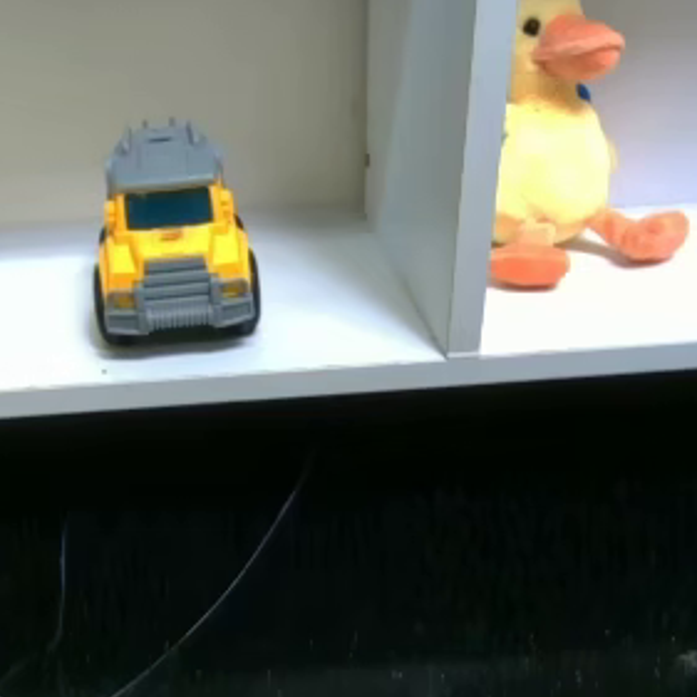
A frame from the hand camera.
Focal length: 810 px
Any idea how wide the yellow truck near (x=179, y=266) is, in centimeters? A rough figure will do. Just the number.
6
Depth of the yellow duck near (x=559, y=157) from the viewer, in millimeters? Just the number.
336
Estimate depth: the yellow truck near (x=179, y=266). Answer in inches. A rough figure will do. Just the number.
12
